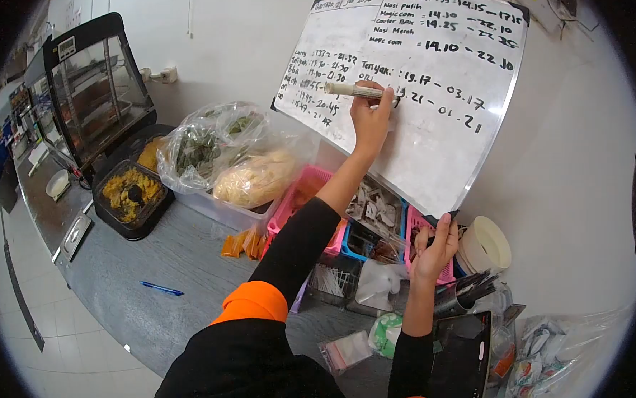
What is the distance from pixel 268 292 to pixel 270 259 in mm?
66

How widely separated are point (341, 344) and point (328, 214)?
354mm

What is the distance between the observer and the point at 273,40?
2.401 feet

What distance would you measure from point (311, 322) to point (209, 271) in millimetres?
293

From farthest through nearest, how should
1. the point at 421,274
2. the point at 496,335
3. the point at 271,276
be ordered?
the point at 496,335
the point at 271,276
the point at 421,274

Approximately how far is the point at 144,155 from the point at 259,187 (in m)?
0.552

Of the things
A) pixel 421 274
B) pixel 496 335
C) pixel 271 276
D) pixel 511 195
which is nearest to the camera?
pixel 421 274

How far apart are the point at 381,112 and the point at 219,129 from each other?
0.387 meters

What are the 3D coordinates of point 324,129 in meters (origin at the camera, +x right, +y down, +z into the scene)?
(0.015, -0.146, 0.453)

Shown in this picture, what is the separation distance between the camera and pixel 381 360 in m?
0.422

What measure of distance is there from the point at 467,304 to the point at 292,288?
1.646 feet

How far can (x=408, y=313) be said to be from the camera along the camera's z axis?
0.283 meters

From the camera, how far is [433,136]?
0.904ft

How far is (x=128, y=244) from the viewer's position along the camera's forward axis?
475mm

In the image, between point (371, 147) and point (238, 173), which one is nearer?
point (371, 147)

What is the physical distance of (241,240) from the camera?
21.15 inches

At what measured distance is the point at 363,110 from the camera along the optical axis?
291 mm

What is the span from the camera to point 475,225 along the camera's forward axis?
1.948ft

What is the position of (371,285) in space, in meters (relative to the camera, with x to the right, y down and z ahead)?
(0.135, 0.214, 0.509)

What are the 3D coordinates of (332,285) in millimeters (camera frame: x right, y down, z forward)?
(39, 226, 547)

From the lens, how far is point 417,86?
29.0 centimetres

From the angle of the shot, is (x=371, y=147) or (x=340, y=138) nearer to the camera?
(x=371, y=147)

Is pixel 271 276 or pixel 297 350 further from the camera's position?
pixel 297 350
